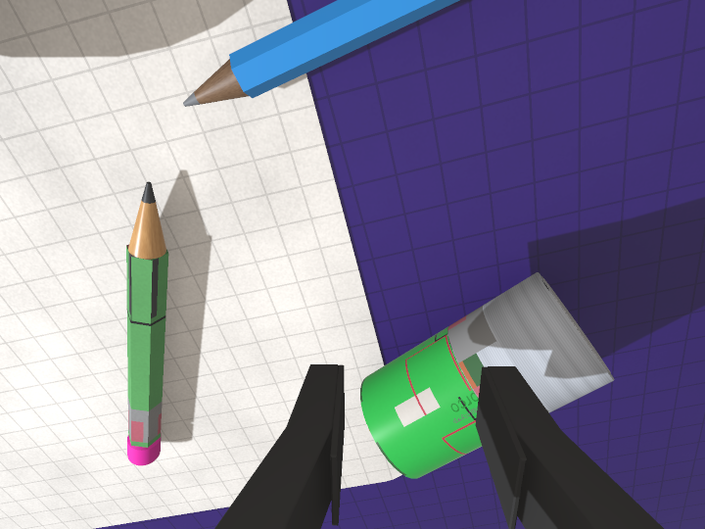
Operator: How far away from the viewer does the point at (x=67, y=267) sit? Round it.
Robot: 13 cm
Operator: Depth-wise, which is further back, the point at (x=156, y=318) or the point at (x=561, y=43)?
Robot: the point at (x=156, y=318)
Operator: Given 9 cm, is the pencil at (x=146, y=330) nearer the camera than that? Write 1 for yes and 0 for no.
Robot: 0
Operator: Can you tell how far the battery at (x=446, y=370) is from the camera? Round it.
Robot: 12 cm
